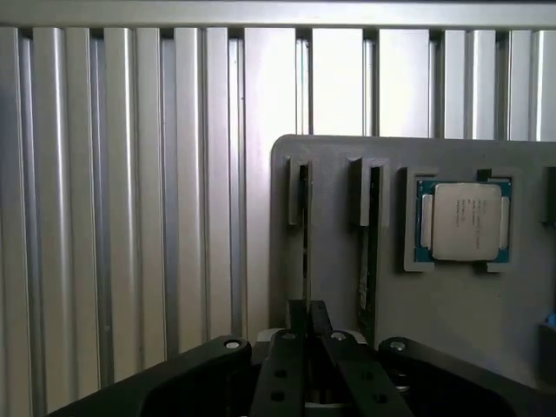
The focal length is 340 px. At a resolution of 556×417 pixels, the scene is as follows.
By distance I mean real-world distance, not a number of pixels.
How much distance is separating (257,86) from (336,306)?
136 mm

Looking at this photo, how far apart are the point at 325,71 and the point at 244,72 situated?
4.7 cm

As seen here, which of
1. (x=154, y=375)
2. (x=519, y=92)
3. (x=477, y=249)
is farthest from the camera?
(x=519, y=92)

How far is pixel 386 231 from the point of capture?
195 millimetres

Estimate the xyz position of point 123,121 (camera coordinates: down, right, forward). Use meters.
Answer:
(-0.053, -0.090, 0.199)

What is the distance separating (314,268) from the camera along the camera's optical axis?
195 mm

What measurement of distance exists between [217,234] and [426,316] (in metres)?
0.132

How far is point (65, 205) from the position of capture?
199 millimetres

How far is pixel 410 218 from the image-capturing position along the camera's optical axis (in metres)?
0.186

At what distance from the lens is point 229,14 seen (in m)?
0.198

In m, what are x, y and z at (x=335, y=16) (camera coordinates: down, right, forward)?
(-0.116, 0.035, 0.200)

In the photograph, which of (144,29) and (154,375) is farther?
(144,29)

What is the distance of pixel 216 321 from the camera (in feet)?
0.665

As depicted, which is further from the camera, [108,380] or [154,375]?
[108,380]

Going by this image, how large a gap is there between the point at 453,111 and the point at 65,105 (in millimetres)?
230

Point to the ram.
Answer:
[307,253]

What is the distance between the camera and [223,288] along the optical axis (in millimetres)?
202

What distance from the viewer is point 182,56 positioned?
0.199 meters

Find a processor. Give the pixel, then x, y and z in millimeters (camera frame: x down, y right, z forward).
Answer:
(460,221), at (5, 99, 183)
